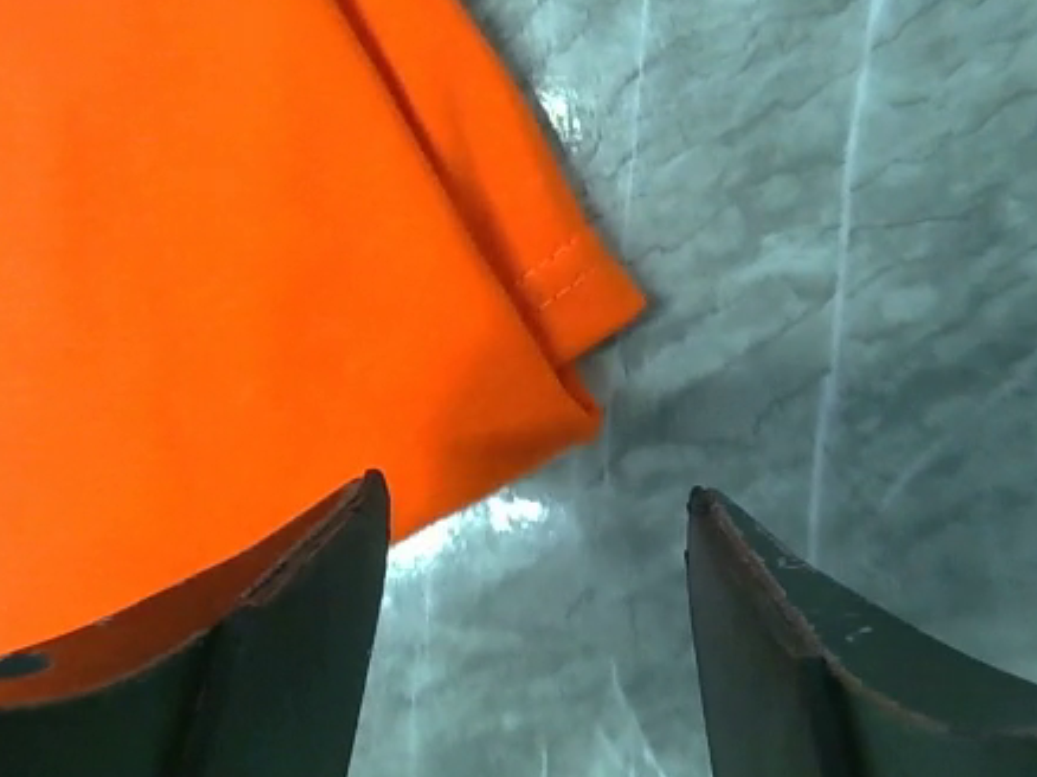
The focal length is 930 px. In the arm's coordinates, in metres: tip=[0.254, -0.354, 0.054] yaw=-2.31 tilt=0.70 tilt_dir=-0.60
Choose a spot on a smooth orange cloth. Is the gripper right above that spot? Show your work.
Smooth orange cloth: at (204, 233)
Where the gripper would land: (556, 464)
Error right in the picture ≈ -0.062 m
Error up in the picture ≈ 0.042 m
Picture right, in the arm's axes = (cos(yaw), sin(yaw)) = (cos(-2.31), sin(-2.31)) = (-0.674, -0.739)
Picture up, in the arm's axes = (-sin(yaw), cos(yaw)) = (0.739, -0.674)
Move = error right × picture right + error up × picture up = -0.062 × (-0.674, -0.739) + 0.042 × (0.739, -0.674) = (0.073, 0.018) m
New position = tip + move = (0.254, -0.354) + (0.073, 0.018) = (0.327, -0.336) m
Distance to move = √(0.073² + 0.018²) = 0.075 m
Lined up (within 0.02 m)? 0.075 ≥ 0.02, so no
